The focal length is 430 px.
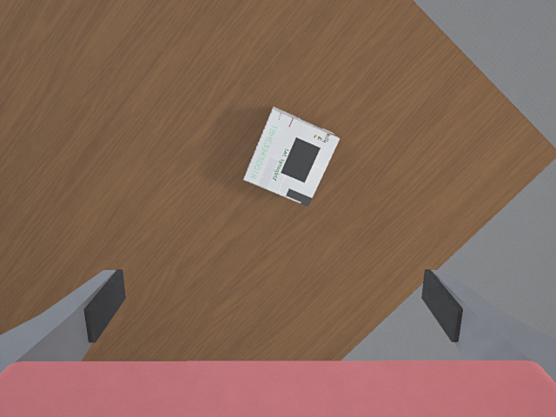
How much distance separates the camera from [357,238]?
1.556 feet

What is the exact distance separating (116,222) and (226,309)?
15.9cm

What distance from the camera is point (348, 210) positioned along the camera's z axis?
18.32 inches

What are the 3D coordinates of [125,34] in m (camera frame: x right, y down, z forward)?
(-0.149, -0.170, 0.416)

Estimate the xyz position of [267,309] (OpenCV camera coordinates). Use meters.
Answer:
(-0.013, 0.119, 0.499)

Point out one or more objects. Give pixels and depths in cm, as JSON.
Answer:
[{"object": "box", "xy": [291, 156], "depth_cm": 39.3}]

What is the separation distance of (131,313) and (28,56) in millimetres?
294

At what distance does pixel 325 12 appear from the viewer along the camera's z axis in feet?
1.35

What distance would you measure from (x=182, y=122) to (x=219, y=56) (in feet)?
0.25

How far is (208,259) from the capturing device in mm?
481

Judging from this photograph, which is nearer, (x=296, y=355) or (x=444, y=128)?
(x=444, y=128)

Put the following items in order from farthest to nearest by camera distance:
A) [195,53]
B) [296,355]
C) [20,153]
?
[296,355], [20,153], [195,53]

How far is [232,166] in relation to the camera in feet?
1.48

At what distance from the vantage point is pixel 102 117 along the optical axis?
1.437 ft

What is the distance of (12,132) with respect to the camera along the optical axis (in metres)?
0.44

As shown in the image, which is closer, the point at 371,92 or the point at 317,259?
the point at 371,92

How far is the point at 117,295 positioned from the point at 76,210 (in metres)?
0.37

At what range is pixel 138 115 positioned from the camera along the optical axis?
43.7 centimetres
